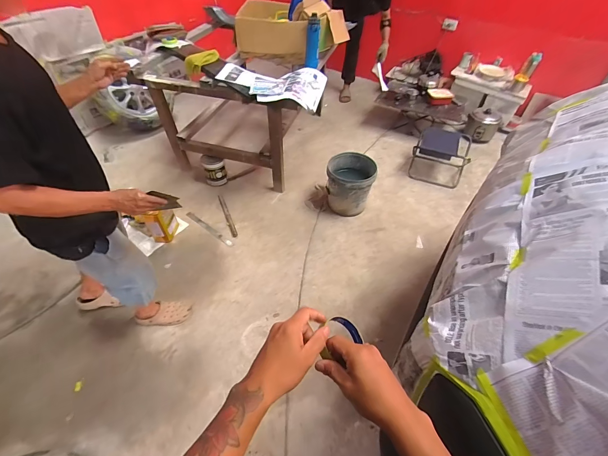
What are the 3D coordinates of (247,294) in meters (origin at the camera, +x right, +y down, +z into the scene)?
(-0.306, 0.357, 1.595)

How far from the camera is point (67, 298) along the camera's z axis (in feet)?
5.381

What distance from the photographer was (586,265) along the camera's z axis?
0.454 meters

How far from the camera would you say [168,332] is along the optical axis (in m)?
1.446

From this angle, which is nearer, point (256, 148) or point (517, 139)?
point (517, 139)

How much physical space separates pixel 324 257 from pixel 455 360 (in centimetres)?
124.1

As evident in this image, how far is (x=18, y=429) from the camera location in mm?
1196

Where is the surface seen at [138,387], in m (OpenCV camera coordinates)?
(-0.718, 0.689, 1.284)

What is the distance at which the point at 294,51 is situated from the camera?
1.756m

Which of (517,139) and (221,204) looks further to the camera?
(221,204)

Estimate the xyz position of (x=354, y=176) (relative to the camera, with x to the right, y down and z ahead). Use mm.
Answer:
(344, -350, 2014)

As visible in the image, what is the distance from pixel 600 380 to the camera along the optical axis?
36.4cm

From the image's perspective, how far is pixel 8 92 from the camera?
0.618m

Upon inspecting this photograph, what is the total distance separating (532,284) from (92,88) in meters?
1.318

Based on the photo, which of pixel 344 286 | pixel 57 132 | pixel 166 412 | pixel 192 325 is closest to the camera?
pixel 57 132

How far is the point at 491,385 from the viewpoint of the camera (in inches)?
17.78

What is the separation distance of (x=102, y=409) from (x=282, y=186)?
1492 millimetres

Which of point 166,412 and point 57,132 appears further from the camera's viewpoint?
point 166,412

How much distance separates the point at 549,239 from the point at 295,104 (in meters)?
1.311

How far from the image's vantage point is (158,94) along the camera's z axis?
181.1 cm

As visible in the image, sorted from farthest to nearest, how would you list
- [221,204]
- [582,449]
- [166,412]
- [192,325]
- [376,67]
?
[376,67] > [221,204] > [192,325] > [166,412] > [582,449]

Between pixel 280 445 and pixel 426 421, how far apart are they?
1033mm

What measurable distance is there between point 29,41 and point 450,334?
113.36 inches
